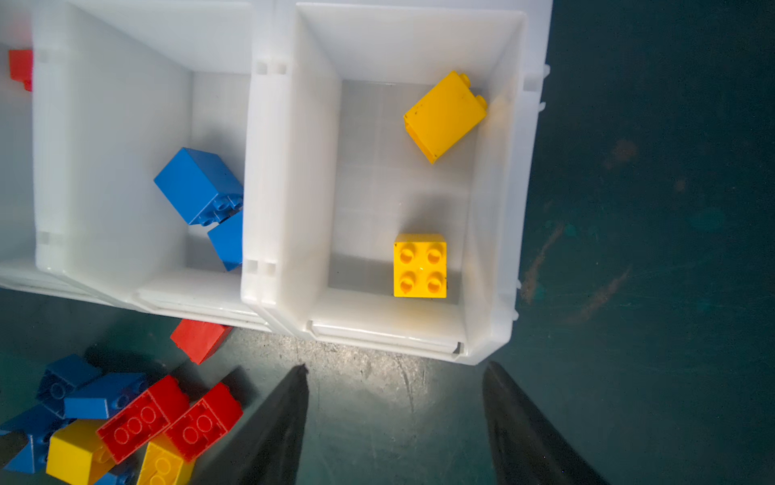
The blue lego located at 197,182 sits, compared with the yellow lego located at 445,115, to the left in the photo.
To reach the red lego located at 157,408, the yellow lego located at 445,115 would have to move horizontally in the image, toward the left.
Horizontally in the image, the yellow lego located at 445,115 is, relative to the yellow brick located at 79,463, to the right.
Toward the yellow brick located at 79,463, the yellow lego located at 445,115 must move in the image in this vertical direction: down.
